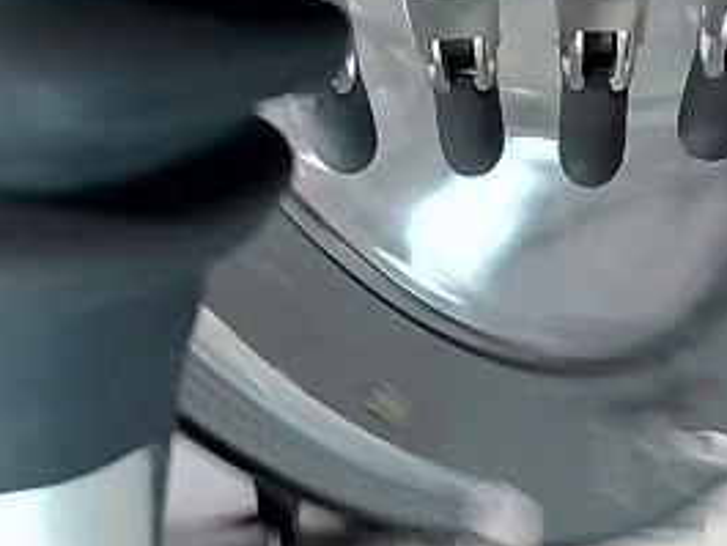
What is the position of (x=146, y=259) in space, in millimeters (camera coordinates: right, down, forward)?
(-12, -1, 55)

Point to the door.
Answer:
[596, 327]

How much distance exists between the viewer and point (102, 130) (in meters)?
0.050

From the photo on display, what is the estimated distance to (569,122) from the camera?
15.2cm

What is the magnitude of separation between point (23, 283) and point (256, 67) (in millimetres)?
19

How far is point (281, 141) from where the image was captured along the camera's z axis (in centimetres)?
6.5

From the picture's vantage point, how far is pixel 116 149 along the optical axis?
0.169 ft

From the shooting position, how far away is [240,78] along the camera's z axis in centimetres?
5.6

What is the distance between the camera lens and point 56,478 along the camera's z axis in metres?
0.059

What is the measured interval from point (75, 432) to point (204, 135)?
0.020 meters

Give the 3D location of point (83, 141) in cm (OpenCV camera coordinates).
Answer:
(-1.4, -0.6, 5.0)

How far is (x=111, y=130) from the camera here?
50mm

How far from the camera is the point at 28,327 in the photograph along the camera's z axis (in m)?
0.053
